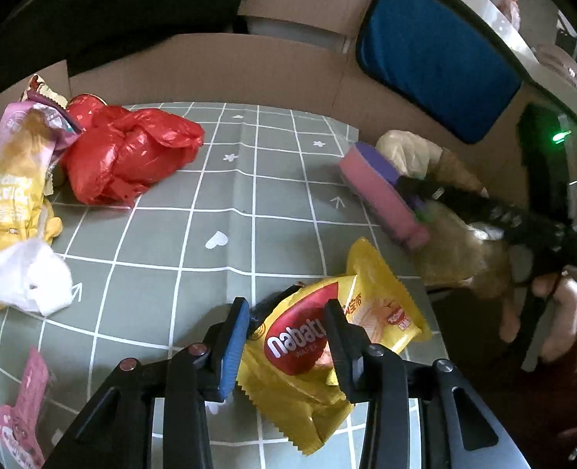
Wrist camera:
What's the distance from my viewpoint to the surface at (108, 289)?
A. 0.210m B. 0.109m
B
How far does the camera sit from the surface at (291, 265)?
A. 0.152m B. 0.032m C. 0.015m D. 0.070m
A
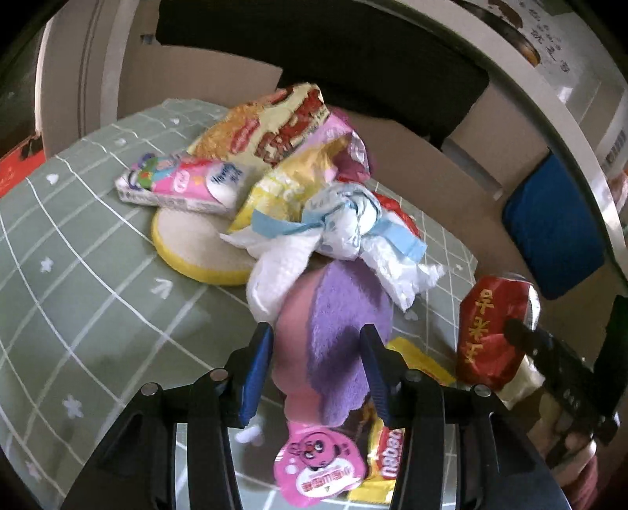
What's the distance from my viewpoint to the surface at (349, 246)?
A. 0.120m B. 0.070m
A
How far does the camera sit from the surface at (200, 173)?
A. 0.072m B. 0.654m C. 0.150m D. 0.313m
C
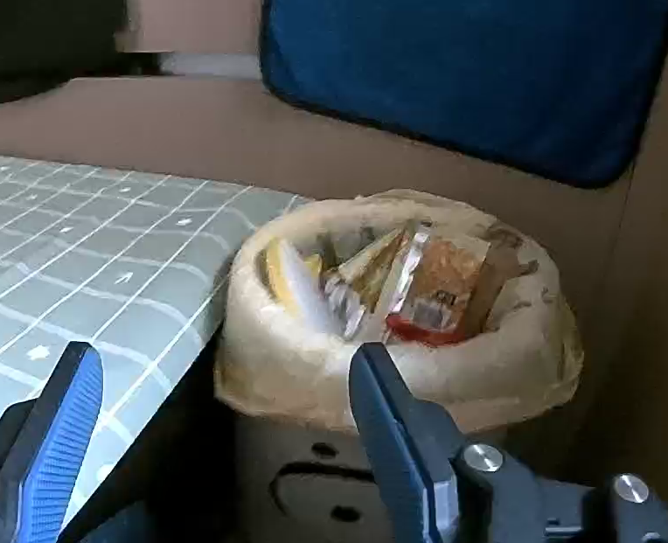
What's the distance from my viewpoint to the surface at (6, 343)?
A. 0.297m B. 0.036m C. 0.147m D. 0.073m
A
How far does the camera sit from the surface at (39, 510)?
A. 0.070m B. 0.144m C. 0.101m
A
